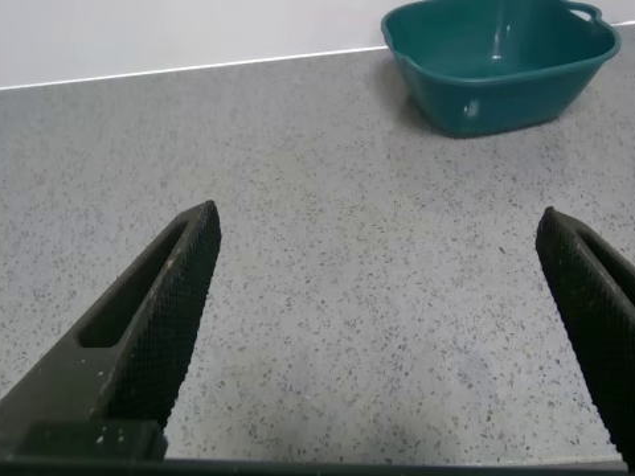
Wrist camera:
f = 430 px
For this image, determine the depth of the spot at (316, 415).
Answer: 10.2 inches
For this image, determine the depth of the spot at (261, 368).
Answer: 11.2 inches
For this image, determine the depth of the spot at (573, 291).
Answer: 3.9 inches
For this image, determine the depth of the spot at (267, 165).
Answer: 17.5 inches
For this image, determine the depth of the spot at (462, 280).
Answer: 12.4 inches
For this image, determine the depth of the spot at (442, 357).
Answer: 10.8 inches
